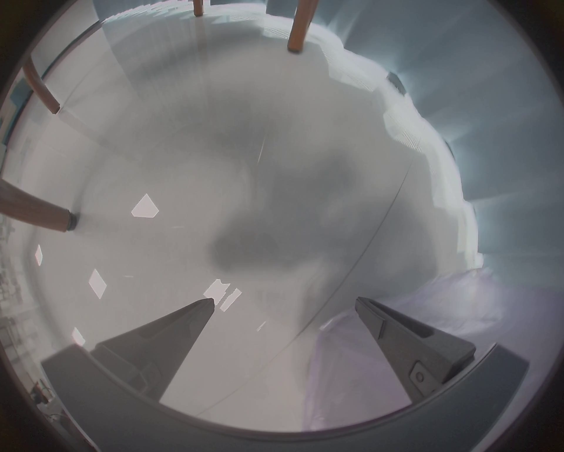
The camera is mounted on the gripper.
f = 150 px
Out of the spot at pixel (x=226, y=137) and the spot at pixel (x=365, y=227), closest to the camera is the spot at pixel (x=226, y=137).
The camera is separated from the spot at pixel (x=165, y=196) by 0.140 metres.
Relative to the camera, the spot at pixel (x=152, y=230) sits at a depth of 0.139 metres.
Relative to the camera, the spot at pixel (x=279, y=202) sits at a depth of 0.162 metres.
